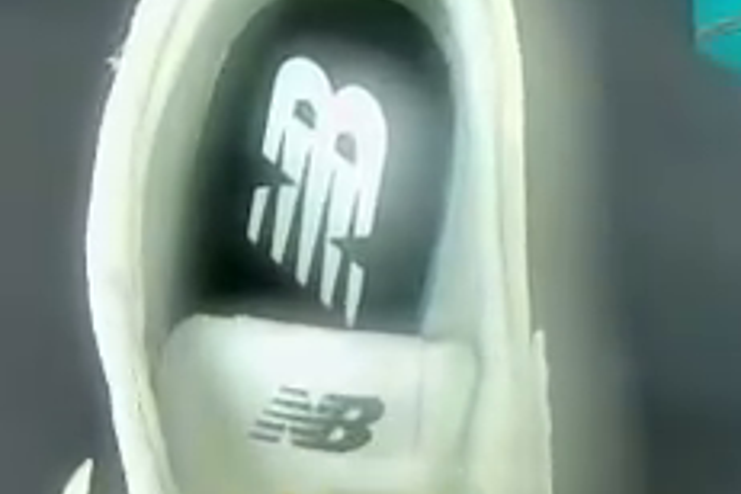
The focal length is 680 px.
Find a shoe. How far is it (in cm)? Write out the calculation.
Position in the image: (322, 348)
Endpoints: (91, 208), (523, 174)
Span in the image = sqrt((523 - 91)**2 + (208 - 174)**2) = 433 px
Real span ~ 7.6 cm
Distance = focal length * real span / span in the image = 680 * 7.6 / 433 = 11.9 cm
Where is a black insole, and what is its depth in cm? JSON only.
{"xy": [328, 126], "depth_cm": 15.3}
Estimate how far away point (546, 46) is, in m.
0.20
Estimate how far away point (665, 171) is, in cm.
21.2
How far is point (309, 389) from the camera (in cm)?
12.0
